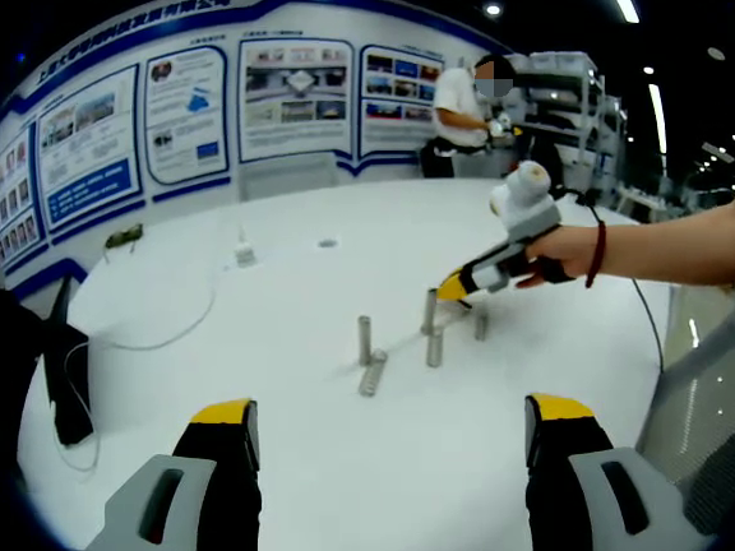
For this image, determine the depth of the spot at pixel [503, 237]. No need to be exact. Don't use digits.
five hundred ninety-nine millimetres
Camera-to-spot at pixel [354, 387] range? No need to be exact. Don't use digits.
two hundred fifty-one millimetres
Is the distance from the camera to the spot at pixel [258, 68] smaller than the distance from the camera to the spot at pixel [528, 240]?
no
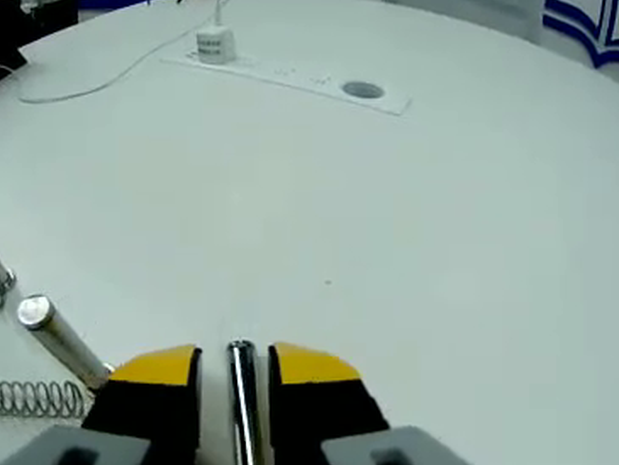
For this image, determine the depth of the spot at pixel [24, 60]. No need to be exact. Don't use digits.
three hundred ninety millimetres
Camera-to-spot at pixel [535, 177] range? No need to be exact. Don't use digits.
two hundred forty-two millimetres
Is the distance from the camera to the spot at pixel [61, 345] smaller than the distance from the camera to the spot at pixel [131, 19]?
yes
